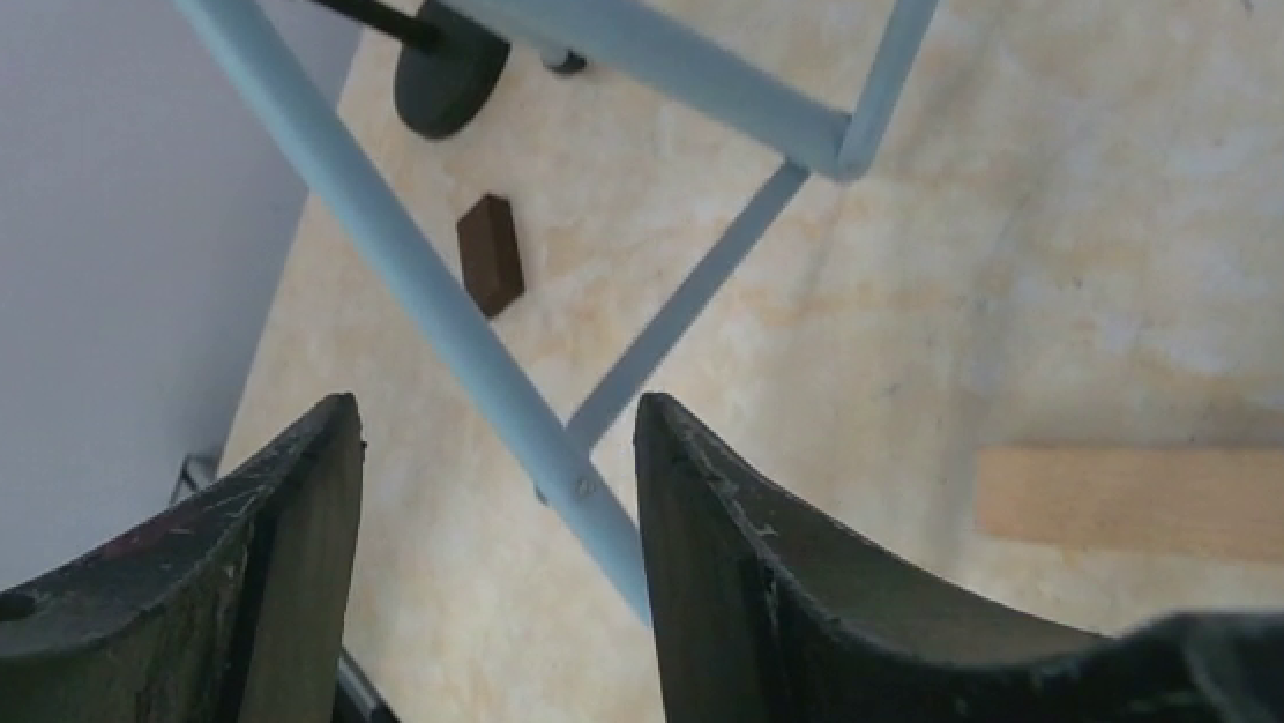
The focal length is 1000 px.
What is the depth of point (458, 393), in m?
0.51
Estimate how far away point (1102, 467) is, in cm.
25.0
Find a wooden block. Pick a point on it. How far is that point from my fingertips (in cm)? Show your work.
Where the fingertips would meet: pixel (498, 415), depth: about 14.9 cm
Wooden block: pixel (1220, 502), depth: about 22.7 cm
Ahead = object depth - fingertip depth = 22.7 - 14.9 = 7.8 cm
Right of the fingertips: about 16.4 cm
Down from the fingertips: about 3.1 cm
Straight-line distance = sqrt(ahead^2 + right^2 + down^2) = sqrt(7.8^2 + 16.4^2 + 3.1^2) = 18.4 cm
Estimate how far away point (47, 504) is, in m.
0.74
